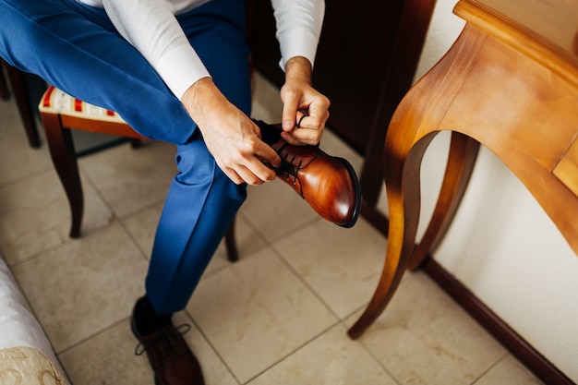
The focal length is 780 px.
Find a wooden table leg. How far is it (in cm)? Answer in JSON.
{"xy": [398, 227], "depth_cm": 192.4}
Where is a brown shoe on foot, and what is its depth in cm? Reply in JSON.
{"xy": [169, 355], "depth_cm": 207.2}
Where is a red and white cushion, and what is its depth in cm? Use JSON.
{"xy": [74, 107], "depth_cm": 204.4}
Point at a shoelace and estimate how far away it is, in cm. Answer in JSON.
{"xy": [163, 342], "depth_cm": 210.0}
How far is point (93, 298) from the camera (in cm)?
222.8
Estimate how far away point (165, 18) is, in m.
1.770
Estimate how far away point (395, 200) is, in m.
1.892
